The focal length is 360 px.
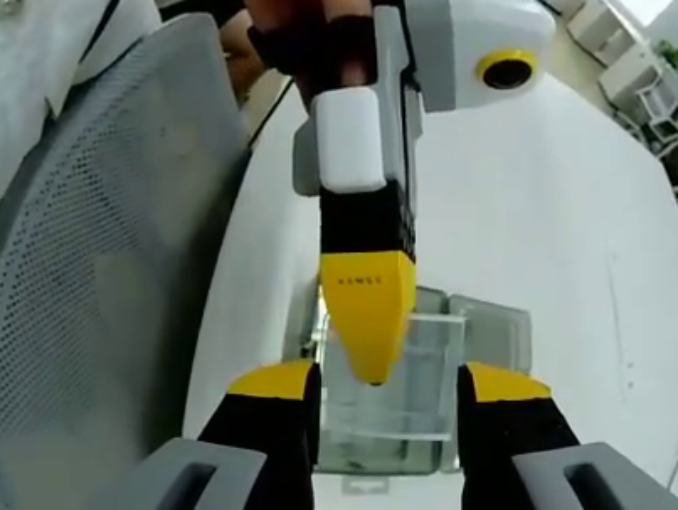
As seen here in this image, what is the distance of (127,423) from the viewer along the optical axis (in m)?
0.21

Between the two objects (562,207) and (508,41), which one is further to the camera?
(562,207)

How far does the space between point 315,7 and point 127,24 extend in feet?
0.39

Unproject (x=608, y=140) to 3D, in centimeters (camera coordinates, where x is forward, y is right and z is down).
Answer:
(67.3, 67.2, -27.2)

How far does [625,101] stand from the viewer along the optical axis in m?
2.55

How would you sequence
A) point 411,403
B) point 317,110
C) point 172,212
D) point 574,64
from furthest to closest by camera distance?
point 574,64, point 411,403, point 172,212, point 317,110

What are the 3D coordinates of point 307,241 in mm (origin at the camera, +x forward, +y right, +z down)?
(332, -30, -12)

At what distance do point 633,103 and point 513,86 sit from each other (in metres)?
4.06

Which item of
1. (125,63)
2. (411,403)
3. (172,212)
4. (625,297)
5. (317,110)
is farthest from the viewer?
(625,297)

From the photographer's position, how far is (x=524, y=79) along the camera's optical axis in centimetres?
12.9

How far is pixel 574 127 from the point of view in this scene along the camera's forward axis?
61.7 centimetres

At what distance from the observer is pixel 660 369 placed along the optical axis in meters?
0.44

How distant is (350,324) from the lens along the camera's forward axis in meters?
0.12

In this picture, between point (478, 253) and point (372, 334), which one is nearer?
point (372, 334)

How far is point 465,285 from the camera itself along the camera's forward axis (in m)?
0.37

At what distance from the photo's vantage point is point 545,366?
0.37m

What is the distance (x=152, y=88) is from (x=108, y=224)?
0.311ft

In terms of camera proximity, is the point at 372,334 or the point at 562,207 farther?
the point at 562,207

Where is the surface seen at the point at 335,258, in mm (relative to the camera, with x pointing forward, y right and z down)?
(109, -1, 1)

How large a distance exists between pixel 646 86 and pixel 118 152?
13.472 feet

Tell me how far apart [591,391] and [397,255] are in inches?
18.22

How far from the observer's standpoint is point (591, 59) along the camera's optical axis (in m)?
3.17

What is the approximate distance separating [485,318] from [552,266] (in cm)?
18.3
